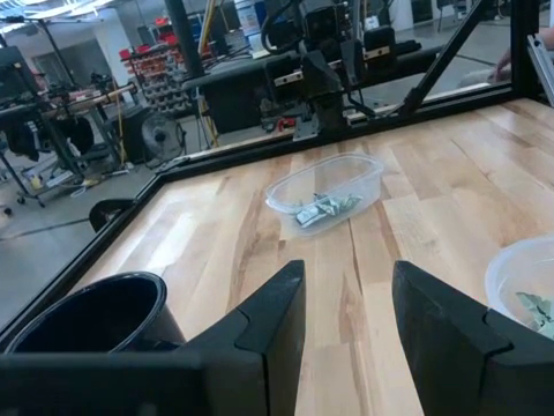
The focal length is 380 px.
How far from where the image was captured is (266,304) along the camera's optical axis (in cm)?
7.7

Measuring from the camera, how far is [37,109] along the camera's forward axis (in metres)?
3.692

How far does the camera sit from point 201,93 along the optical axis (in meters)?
1.123

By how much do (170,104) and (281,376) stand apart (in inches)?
162.10

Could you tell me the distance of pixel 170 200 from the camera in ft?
2.399

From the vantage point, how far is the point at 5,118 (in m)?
3.641

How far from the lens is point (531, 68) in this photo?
2.090 ft

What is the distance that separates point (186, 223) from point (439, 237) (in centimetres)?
39.2

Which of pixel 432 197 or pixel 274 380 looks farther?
pixel 432 197

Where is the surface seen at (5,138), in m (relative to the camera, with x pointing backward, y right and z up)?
(-3.850, -2.588, 0.668)

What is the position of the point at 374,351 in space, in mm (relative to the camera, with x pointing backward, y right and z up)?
(-307, 82, -121)

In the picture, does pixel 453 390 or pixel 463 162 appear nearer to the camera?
pixel 453 390

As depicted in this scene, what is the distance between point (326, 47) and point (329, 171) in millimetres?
183

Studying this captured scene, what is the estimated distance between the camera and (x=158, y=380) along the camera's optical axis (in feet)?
0.119

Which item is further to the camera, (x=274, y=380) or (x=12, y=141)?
(x=12, y=141)

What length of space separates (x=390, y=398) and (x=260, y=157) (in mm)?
587

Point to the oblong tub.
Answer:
(324, 192)

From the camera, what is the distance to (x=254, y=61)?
1.066m
